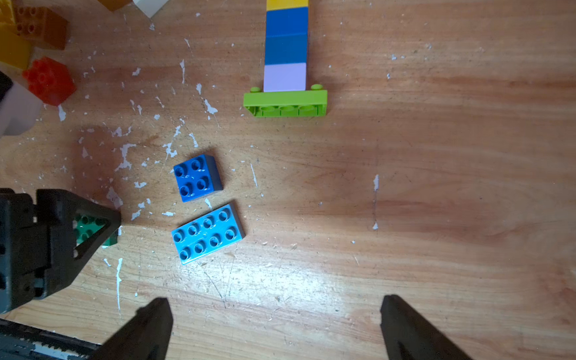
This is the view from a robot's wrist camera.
the light blue plate at (x=208, y=232) range from camera: 19.7 cm
pixel (x=124, y=245) depth estimate: 22.0 cm
viewer distance to the blue brick at (x=196, y=177): 18.9 cm
lens-to-lime plate at (x=284, y=103) distance: 16.8 cm
distance camera to pixel (x=329, y=104): 19.5 cm
camera depth of pixel (x=45, y=47): 23.0 cm
depth at pixel (x=238, y=55): 20.6 cm
